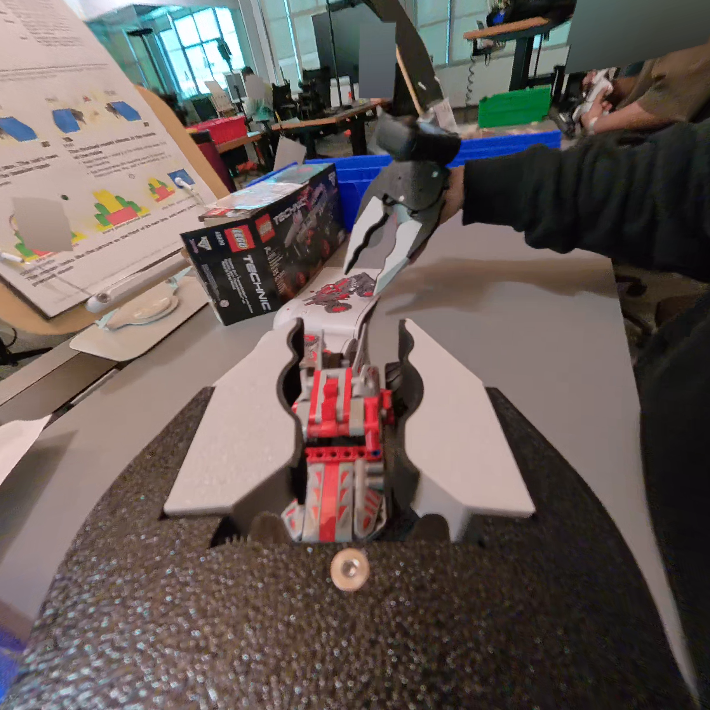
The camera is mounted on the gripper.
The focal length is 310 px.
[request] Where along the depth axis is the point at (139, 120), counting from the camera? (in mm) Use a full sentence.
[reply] The range from the camera to the point at (139, 120) is 430 mm.
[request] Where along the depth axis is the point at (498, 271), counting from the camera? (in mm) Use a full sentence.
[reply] The range from the camera to the point at (498, 271) is 474 mm.
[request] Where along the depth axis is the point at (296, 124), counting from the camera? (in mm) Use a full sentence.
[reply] The range from the camera to the point at (296, 124) is 2990 mm.
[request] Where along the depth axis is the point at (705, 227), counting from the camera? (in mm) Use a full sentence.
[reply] The range from the camera to the point at (705, 227) is 309 mm.
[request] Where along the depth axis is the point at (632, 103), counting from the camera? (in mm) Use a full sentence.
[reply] The range from the camera to the point at (632, 103) is 859 mm.
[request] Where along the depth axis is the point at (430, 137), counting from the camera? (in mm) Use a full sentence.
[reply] The range from the camera to the point at (430, 137) is 292 mm.
